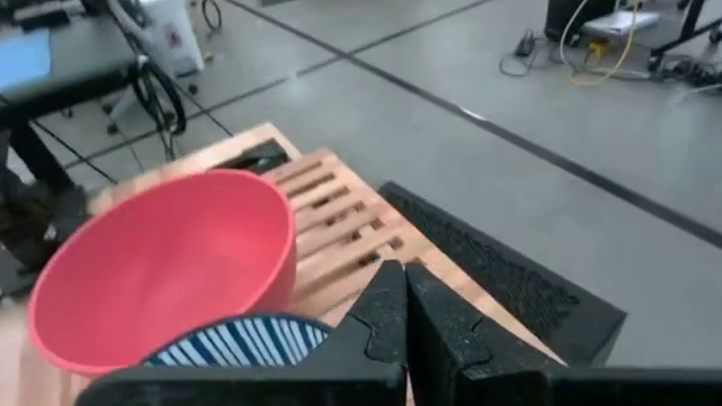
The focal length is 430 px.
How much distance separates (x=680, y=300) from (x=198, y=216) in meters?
1.550

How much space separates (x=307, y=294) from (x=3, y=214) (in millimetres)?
474

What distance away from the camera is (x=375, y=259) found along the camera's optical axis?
12.60 inches

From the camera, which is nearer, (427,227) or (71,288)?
(71,288)

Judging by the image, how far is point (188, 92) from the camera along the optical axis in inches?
123.27

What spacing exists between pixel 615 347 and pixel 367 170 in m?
1.262

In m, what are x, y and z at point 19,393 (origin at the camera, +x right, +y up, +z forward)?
(-0.380, -0.212, 0.467)

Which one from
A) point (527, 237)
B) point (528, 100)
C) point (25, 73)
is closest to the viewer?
point (25, 73)

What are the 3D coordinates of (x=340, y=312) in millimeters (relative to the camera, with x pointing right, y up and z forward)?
(-14, -74, 285)

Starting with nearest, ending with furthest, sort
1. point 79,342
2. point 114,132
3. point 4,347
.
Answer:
1. point 79,342
2. point 4,347
3. point 114,132

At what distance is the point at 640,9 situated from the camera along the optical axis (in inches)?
101.35

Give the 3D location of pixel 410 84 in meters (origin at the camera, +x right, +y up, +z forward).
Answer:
(0.318, 0.754, 2.706)

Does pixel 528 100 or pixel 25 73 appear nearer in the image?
pixel 25 73

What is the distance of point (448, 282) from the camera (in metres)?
0.286

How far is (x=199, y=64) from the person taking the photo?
11.246ft

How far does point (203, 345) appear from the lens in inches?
6.12

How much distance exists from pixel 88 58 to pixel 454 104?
1.938m

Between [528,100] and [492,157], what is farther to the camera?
[528,100]

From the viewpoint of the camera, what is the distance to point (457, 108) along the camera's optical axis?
94.52 inches

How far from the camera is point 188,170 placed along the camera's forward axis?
758 mm

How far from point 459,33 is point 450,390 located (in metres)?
3.478

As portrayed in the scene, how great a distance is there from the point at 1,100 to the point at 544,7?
3603mm

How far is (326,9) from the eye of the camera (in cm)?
412.7
